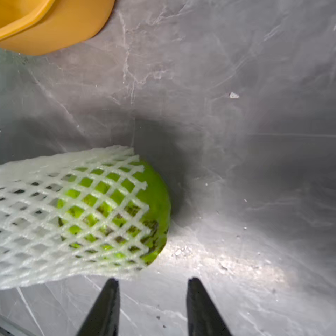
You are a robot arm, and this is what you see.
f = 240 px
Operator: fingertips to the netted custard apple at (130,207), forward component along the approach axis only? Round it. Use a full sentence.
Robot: Only counting the approach direction, the netted custard apple at (130,207) is forward of the fingertip plane by 5 cm.
